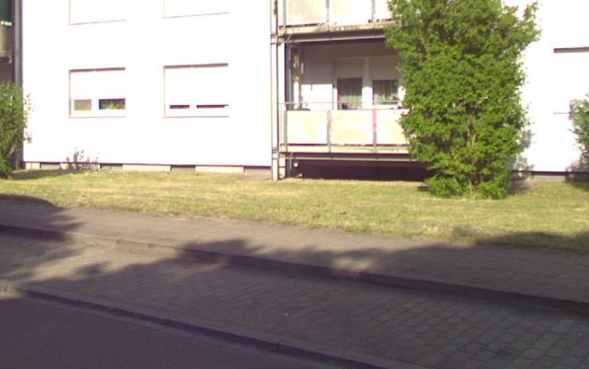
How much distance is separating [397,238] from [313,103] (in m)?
11.3

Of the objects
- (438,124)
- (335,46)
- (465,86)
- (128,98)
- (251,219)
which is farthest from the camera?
(128,98)

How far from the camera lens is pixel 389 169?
64.5ft

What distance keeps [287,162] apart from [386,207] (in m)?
8.28

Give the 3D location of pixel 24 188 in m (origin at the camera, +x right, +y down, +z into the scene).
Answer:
(-5.33, 0.12, 14.17)

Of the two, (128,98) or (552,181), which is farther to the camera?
(128,98)

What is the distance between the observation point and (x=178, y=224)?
9.87 m

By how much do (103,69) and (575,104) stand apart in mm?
12270

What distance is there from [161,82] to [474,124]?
9.91 m

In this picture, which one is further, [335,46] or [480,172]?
[335,46]

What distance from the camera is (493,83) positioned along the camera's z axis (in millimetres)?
13076

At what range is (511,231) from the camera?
894 cm

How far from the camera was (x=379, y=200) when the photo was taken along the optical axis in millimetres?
12840

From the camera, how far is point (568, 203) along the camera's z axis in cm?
1285

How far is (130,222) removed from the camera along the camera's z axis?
10.1 metres

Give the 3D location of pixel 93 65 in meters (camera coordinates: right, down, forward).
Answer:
(-5.90, -3.40, 21.17)

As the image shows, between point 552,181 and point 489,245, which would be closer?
point 489,245

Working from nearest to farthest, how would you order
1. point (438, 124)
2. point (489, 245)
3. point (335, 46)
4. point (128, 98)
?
point (489, 245) < point (438, 124) < point (335, 46) < point (128, 98)

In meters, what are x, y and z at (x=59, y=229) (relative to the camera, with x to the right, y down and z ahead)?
(-3.10, 0.59, 9.56)

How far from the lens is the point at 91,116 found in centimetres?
2156

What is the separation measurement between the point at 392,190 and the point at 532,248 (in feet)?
25.1

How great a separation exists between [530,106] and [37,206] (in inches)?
333

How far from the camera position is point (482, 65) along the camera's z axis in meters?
13.0
